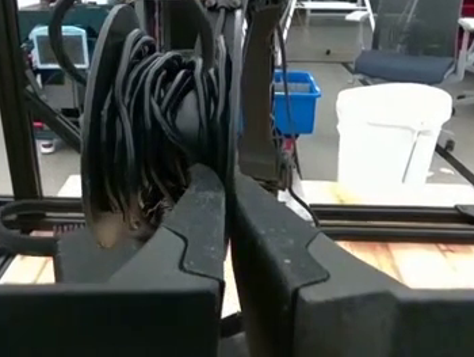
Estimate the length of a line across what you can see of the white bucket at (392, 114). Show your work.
Actual size ~ 37.5 cm
Edges: (341, 135), (439, 133)
Size in the image = sqrt((439 - 341)**2 + (135 - 133)**2) = 98 px
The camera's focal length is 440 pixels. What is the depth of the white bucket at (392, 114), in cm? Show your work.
Depth = focal length * actual size / size in the image = 440 * 37.5 / 98 = 168.4 cm
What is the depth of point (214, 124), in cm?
11.5
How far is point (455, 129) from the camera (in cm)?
302.1
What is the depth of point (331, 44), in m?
5.128
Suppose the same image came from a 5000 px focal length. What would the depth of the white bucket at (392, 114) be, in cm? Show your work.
Depth = focal length * actual size / size in the image = 5000 * 37.5 / 98 = 1913.3 cm
